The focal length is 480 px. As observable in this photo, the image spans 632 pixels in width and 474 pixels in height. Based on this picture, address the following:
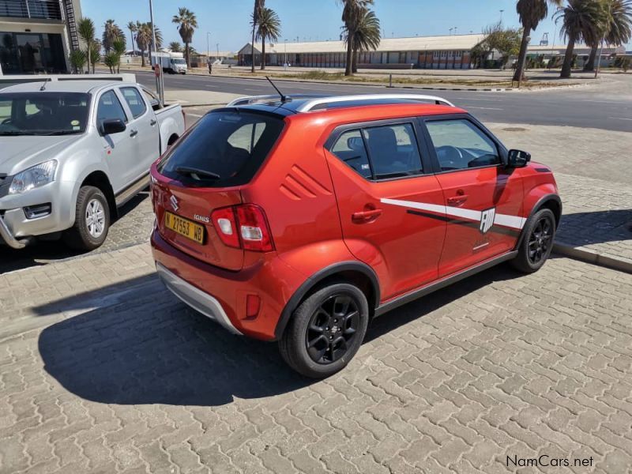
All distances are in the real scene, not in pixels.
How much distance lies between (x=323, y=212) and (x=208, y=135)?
1054 mm

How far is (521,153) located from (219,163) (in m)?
2.79

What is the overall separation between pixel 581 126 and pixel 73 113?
16270 millimetres

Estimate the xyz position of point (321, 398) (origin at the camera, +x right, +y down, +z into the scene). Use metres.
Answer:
(0.03, 1.05, 3.16)

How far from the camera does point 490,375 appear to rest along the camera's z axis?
11.1 feet

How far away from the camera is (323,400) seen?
10.3ft

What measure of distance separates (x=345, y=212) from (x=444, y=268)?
1.28m

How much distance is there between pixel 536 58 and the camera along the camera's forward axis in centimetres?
7756

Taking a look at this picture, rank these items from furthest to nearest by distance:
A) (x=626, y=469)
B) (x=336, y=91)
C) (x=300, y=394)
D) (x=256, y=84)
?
(x=256, y=84)
(x=336, y=91)
(x=300, y=394)
(x=626, y=469)

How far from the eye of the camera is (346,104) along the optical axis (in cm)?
339

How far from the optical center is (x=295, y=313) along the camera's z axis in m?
3.01

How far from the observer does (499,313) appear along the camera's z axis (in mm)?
4242

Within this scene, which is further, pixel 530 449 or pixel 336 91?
pixel 336 91

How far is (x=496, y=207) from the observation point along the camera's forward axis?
13.9ft

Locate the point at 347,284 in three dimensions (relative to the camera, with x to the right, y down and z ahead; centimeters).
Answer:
(21, 32, 321)

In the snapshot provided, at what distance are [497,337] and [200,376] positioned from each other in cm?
230

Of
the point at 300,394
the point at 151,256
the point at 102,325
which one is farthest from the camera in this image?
the point at 151,256

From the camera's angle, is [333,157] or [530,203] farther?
[530,203]

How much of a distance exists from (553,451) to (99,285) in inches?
158

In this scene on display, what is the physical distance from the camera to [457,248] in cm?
399

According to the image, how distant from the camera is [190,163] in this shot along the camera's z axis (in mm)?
3295

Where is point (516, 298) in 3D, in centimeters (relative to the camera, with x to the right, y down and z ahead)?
(187, 57, 452)

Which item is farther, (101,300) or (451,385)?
(101,300)
